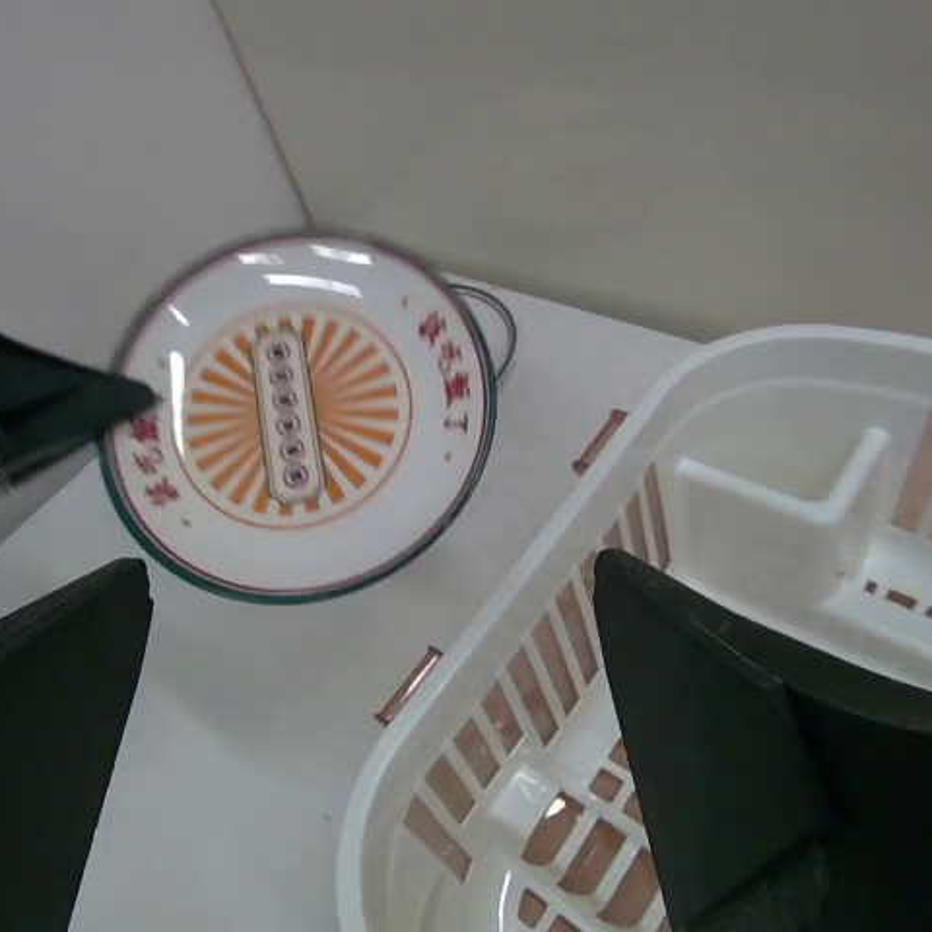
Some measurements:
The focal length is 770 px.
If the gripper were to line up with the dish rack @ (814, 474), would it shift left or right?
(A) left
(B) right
B
